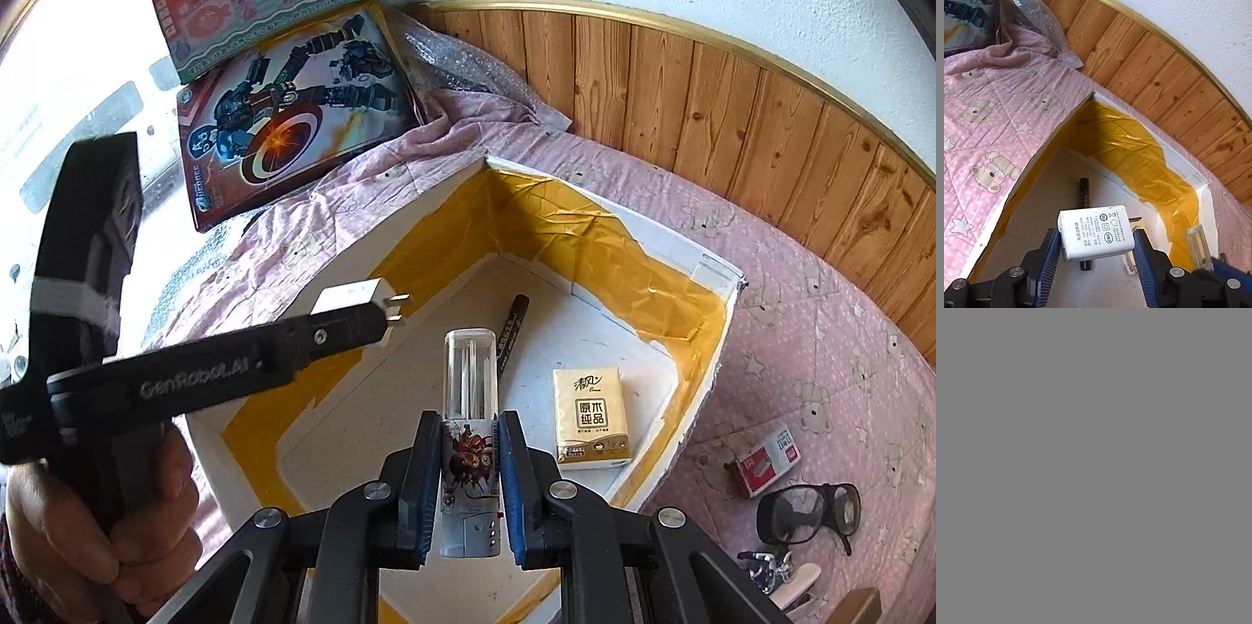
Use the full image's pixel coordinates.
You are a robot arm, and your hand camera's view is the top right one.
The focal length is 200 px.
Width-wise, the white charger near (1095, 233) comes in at 4 cm.
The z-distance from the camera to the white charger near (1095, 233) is 11 cm.
